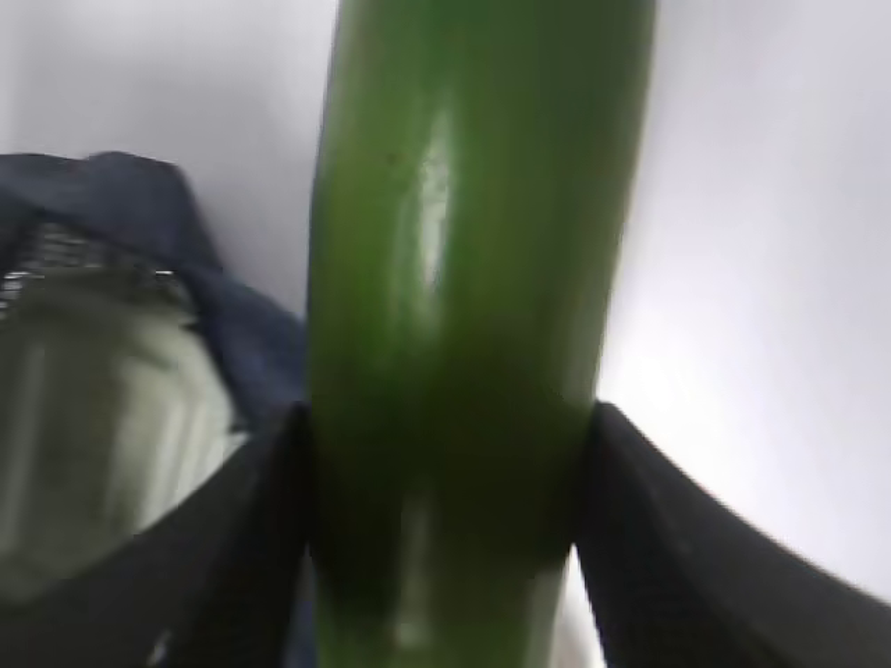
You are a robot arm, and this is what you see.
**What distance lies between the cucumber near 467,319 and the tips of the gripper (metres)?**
approx. 0.036 metres

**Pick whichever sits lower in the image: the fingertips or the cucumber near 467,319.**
the fingertips

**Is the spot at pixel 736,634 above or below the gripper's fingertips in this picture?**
below

